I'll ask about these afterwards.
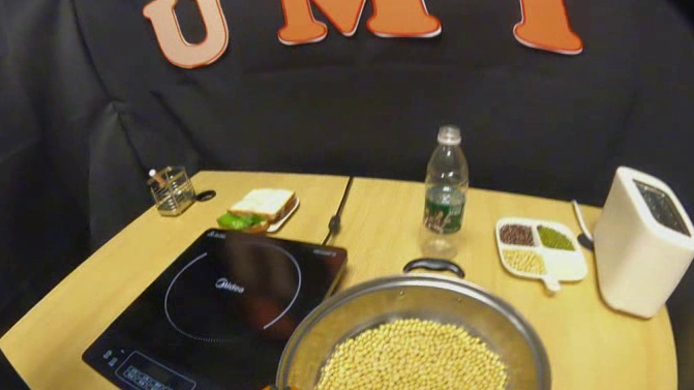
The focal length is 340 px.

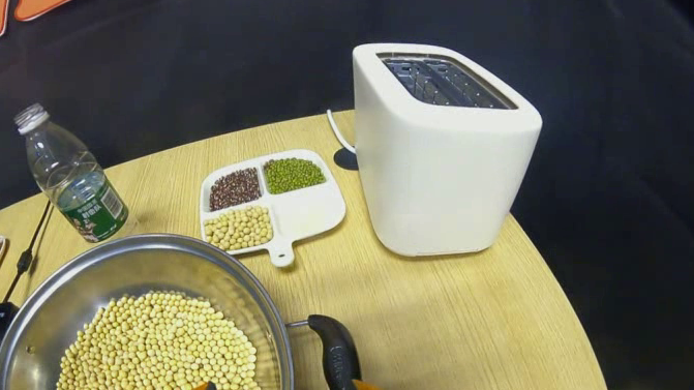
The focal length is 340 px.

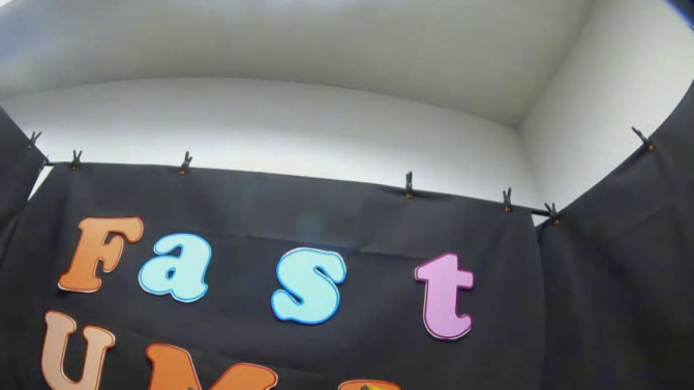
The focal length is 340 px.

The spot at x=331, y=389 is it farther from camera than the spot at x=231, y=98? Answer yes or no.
no

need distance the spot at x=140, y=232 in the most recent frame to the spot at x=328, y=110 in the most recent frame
The spot at x=328, y=110 in the most recent frame lies at a distance from the spot at x=140, y=232 in the most recent frame of about 120.2 cm.

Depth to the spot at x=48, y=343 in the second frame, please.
The range from the camera to the spot at x=48, y=343 in the second frame is 17.6 cm.

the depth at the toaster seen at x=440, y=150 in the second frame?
The camera sees the toaster seen at x=440, y=150 in the second frame at a depth of 21.4 cm.

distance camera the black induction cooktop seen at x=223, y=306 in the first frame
The black induction cooktop seen at x=223, y=306 in the first frame lies at roughly 35.5 cm from the camera.

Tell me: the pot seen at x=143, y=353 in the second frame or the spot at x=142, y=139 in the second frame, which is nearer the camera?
When the pot seen at x=143, y=353 in the second frame and the spot at x=142, y=139 in the second frame are compared by distance to the camera, the closer is the pot seen at x=143, y=353 in the second frame.

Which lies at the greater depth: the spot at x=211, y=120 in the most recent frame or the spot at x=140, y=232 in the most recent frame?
Of the two, the spot at x=211, y=120 in the most recent frame and the spot at x=140, y=232 in the most recent frame, the farther is the spot at x=211, y=120 in the most recent frame.

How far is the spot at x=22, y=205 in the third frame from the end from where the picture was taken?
From the look of it, the spot at x=22, y=205 in the third frame from the end is 61.6 cm from the camera.

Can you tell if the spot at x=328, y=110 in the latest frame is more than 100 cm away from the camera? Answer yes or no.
yes

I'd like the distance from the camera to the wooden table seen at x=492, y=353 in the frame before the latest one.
From the look of it, the wooden table seen at x=492, y=353 in the frame before the latest one is 21.7 cm from the camera.

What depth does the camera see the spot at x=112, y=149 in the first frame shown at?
The spot at x=112, y=149 in the first frame shown has a depth from the camera of 88.1 cm.

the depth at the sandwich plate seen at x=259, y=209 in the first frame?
From the look of it, the sandwich plate seen at x=259, y=209 in the first frame is 57.6 cm from the camera.

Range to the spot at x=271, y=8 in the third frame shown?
The camera is separated from the spot at x=271, y=8 in the third frame shown by 139.4 cm.

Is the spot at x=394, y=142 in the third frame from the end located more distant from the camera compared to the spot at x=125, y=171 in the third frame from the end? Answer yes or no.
no

